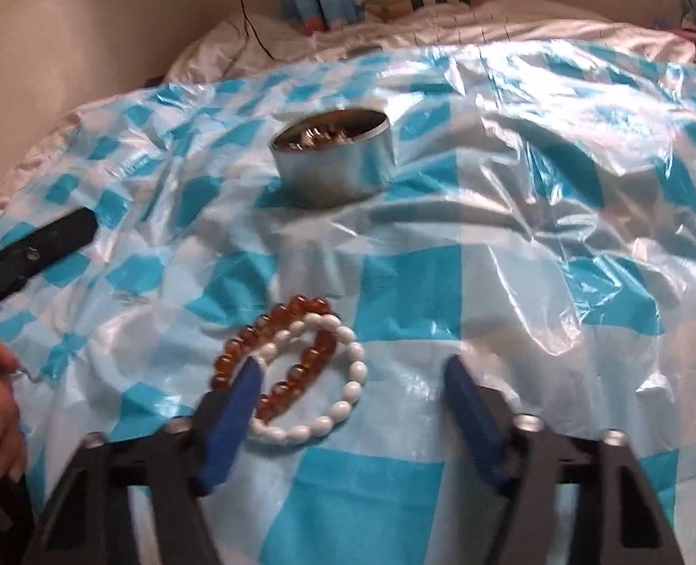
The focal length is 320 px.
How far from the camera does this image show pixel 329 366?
0.474 ft

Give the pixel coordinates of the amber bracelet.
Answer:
[272,348]

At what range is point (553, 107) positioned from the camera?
0.24 meters

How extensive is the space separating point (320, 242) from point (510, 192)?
13.0cm

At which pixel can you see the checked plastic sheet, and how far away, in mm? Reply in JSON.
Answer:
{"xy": [531, 246], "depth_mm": 159}

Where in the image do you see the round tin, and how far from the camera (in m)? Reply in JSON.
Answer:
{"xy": [335, 164], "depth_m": 0.209}

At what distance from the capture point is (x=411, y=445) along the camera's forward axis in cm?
10.3

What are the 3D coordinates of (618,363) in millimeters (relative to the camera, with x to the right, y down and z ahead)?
(114, 34, 94)

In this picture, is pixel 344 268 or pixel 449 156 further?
pixel 449 156

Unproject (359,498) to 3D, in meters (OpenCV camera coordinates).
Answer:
(0.004, 0.076, 0.093)

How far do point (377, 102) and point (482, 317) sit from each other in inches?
12.44

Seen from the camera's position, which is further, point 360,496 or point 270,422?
point 270,422

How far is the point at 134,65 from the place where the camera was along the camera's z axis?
638mm

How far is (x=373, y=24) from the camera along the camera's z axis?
67.5 cm

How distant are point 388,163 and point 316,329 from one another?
0.476ft

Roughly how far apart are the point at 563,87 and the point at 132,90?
106.4 cm

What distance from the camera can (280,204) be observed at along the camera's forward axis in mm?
248

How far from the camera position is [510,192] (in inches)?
7.30

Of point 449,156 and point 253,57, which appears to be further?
point 253,57

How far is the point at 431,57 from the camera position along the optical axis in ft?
1.52
